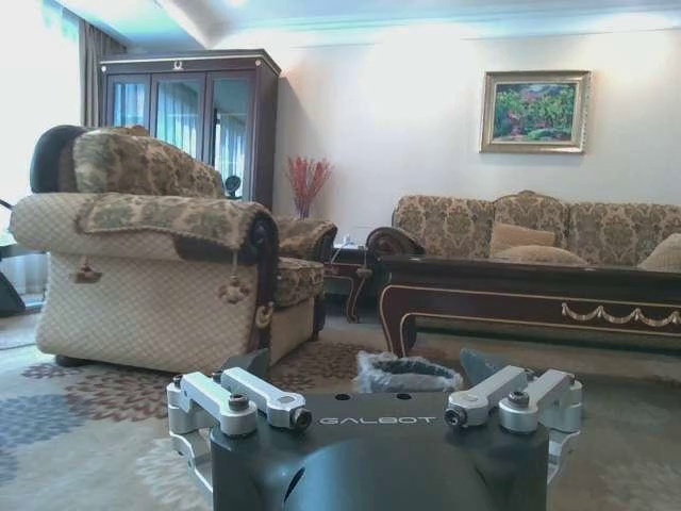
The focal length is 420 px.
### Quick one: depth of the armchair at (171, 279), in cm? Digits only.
146.3

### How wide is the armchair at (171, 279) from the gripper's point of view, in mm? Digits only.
1186

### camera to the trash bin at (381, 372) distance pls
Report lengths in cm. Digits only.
90.9

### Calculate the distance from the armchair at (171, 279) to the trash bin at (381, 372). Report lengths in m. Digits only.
0.895

